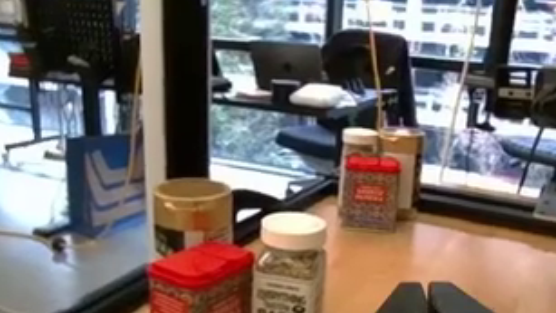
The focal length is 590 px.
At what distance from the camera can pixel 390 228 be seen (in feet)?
2.261

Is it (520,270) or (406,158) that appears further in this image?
(406,158)

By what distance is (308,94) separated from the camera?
2.240 m

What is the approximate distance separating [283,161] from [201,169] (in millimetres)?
1960

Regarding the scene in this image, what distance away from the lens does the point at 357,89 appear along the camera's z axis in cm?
262.4

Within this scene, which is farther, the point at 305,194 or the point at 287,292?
the point at 305,194

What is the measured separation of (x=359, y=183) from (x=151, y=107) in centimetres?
94.0

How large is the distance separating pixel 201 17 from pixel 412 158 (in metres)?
0.907

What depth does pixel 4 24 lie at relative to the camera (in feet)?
12.597

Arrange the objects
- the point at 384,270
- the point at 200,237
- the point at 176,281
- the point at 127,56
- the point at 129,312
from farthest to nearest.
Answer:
the point at 127,56
the point at 384,270
the point at 129,312
the point at 200,237
the point at 176,281

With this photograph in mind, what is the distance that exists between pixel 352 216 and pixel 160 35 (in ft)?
2.946

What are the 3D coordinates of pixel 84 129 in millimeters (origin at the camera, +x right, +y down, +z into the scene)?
(-964, -128, 3123)

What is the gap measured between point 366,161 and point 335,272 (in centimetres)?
15.9

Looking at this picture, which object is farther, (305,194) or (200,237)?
(305,194)

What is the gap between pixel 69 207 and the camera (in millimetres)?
3089

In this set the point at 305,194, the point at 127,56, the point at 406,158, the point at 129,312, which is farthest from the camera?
the point at 127,56

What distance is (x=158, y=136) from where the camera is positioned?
1.522 meters

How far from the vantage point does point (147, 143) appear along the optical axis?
5.119ft

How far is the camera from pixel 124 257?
279.5cm

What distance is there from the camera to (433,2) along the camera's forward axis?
3.292 metres

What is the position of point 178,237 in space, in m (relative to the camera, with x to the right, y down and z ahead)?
(-0.072, 0.061, 0.442)

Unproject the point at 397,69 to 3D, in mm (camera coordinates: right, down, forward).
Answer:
(604, -434, 2942)

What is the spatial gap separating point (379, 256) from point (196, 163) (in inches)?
39.35
